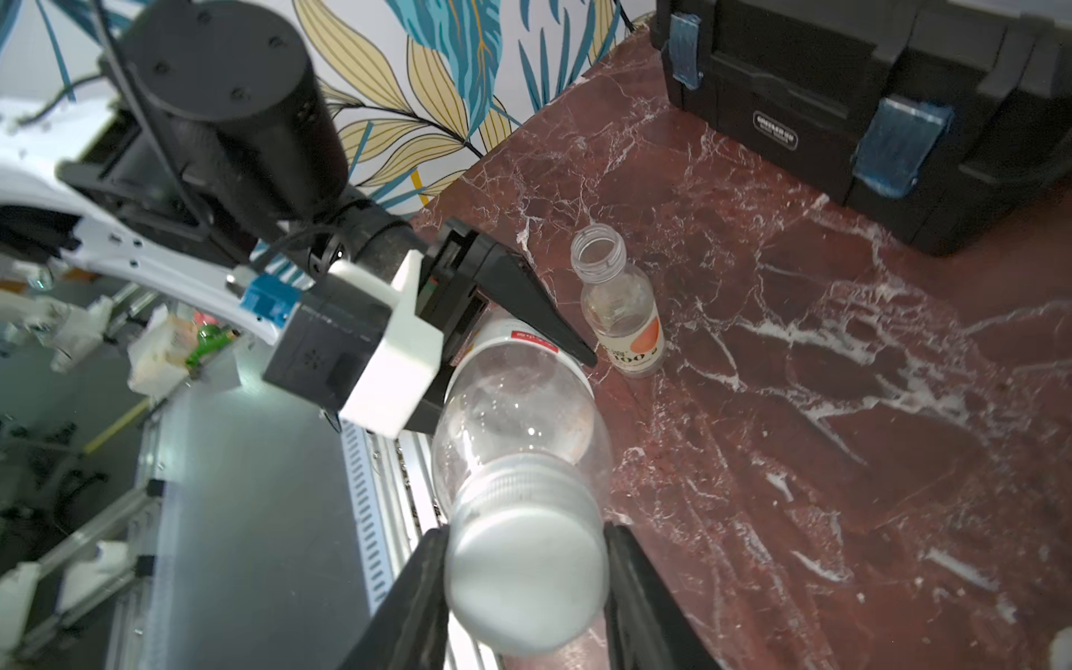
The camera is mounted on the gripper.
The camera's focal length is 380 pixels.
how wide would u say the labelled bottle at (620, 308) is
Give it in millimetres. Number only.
61
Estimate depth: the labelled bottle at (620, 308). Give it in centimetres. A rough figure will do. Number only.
31
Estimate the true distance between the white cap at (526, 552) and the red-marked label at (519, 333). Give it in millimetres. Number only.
98
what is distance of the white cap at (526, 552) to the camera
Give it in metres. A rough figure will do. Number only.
0.08
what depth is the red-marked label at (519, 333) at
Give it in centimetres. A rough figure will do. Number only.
17
